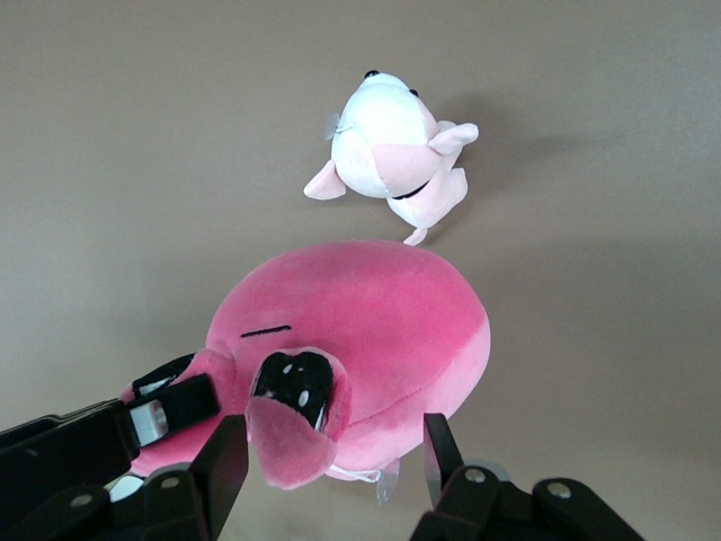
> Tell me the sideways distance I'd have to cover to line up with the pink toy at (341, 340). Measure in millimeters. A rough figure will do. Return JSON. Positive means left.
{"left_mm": -1}
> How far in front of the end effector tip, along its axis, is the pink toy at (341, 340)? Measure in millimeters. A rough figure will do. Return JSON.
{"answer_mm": 49}
